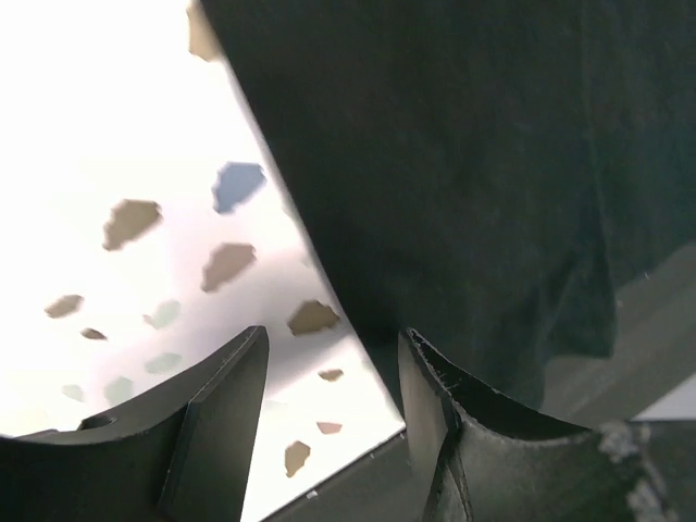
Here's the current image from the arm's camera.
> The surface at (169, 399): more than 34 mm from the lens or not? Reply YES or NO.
YES
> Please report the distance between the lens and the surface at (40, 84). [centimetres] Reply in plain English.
From where the picture was taken, the surface at (40, 84) is about 10.1 cm away.
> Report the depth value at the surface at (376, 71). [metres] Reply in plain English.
In camera coordinates, the surface at (376, 71) has a depth of 0.126 m.
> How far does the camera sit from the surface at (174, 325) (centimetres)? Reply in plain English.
Along the camera's viewing axis, the surface at (174, 325) is 13.8 cm out.
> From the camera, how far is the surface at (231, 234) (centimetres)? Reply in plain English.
Along the camera's viewing axis, the surface at (231, 234) is 13.3 cm out.
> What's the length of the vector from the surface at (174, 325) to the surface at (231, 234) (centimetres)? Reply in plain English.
From the surface at (174, 325) to the surface at (231, 234) it is 3.6 cm.
